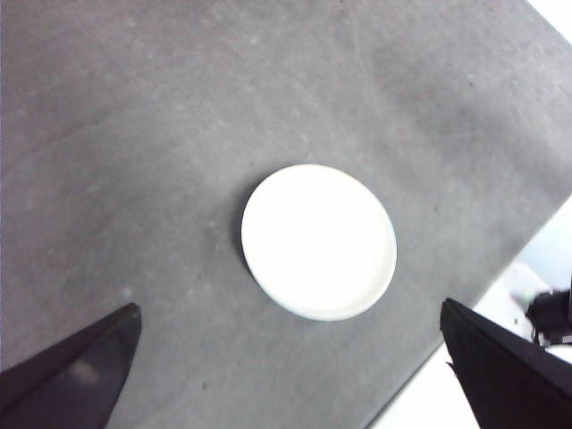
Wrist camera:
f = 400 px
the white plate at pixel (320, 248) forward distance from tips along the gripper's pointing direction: 37.1 cm.
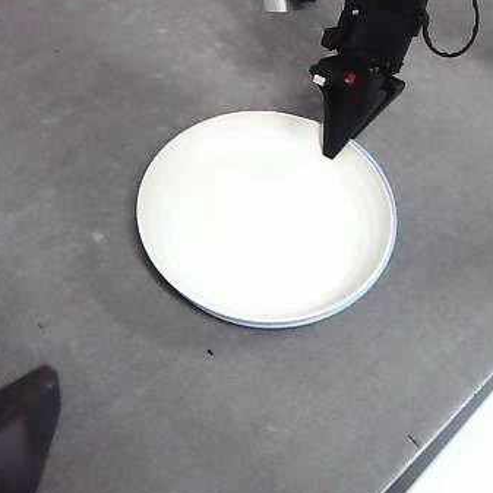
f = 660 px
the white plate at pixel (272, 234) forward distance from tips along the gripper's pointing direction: 40.9 cm.
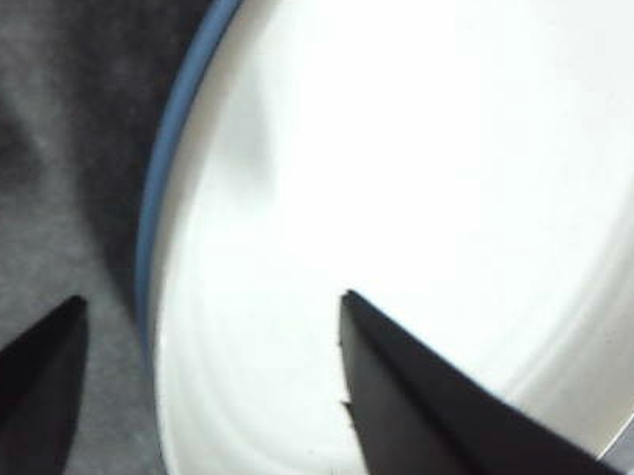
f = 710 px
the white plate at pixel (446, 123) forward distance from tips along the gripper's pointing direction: 6.1 cm.
